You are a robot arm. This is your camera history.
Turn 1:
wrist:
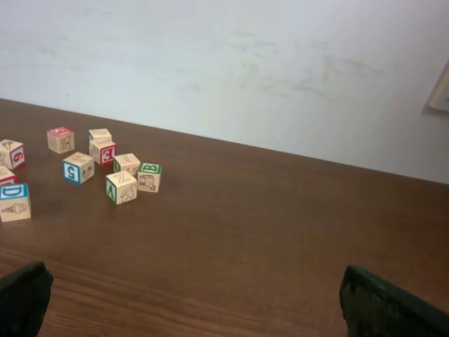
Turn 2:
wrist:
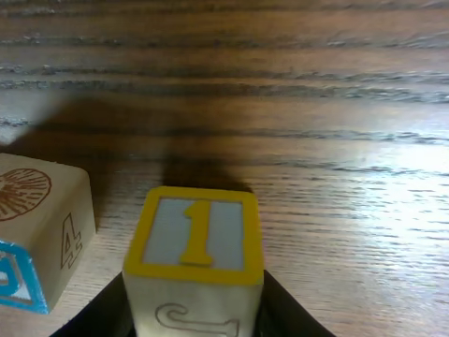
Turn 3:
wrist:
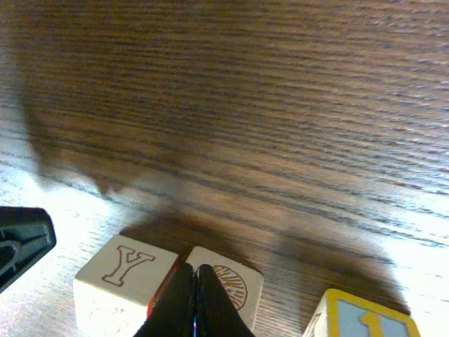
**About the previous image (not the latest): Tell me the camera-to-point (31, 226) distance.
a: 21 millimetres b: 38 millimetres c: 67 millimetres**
c: 67 millimetres

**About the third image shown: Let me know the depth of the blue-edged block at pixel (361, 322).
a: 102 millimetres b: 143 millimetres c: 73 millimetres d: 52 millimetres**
a: 102 millimetres

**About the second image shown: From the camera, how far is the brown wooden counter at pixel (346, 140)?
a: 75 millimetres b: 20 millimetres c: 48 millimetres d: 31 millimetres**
a: 75 millimetres

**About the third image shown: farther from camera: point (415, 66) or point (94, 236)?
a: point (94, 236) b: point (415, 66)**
a: point (94, 236)

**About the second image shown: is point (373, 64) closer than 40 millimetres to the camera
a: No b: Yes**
a: No

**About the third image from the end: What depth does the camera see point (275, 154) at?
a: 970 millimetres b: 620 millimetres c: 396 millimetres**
b: 620 millimetres

